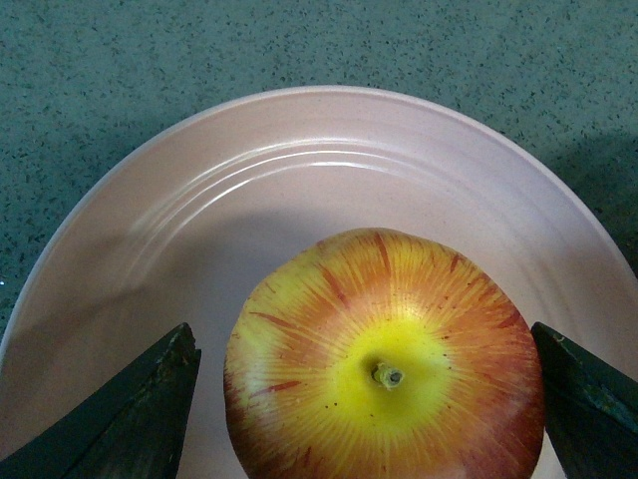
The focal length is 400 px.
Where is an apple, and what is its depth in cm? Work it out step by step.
Pixel: (382, 359)
Endpoints: (226, 353), (536, 353)
Apparent size = 536 - 226 = 310 px
Actual size ≈ 6.5 cm
Depth = focal length × actual size / apparent size = 400 × 6.5 / 310 = 8.4 cm
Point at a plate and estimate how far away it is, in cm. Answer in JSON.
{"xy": [266, 174], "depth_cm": 15.2}
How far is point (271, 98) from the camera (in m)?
0.144
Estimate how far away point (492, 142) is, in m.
0.149
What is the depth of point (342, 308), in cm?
7.9
